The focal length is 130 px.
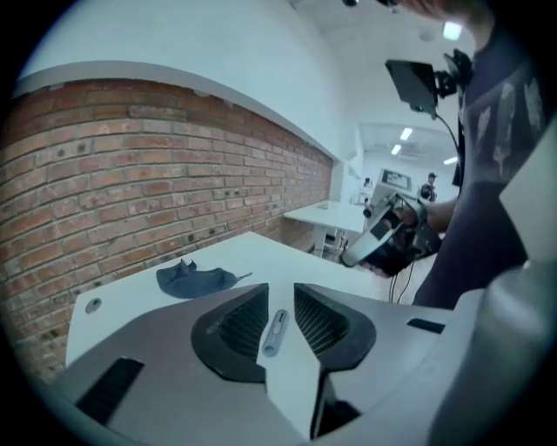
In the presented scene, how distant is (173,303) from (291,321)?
11.03 inches

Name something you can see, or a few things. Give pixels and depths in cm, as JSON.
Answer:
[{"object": "knife", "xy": [274, 331], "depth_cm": 19.6}]

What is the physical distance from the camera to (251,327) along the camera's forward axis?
8.6 centimetres

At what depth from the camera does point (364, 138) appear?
11.875ft

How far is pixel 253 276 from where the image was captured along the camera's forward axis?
360mm

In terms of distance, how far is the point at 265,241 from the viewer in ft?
1.902

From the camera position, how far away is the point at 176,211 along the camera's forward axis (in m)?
0.440

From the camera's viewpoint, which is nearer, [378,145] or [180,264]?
[180,264]

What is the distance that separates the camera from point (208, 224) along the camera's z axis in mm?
570

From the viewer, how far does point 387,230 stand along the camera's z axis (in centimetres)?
13.9

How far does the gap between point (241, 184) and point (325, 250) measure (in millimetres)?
1645

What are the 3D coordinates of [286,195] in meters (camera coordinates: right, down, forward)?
(0.051, -0.207, 1.059)

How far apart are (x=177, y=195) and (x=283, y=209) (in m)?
0.751

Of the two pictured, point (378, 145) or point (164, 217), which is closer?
point (164, 217)

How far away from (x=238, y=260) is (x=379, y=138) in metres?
5.247

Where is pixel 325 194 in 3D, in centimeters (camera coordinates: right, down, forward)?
(65.9, -38.7, 186.6)

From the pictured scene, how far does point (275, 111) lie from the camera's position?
570 millimetres

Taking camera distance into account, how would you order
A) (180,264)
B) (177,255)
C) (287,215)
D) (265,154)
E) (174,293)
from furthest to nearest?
1. (287,215)
2. (265,154)
3. (177,255)
4. (180,264)
5. (174,293)
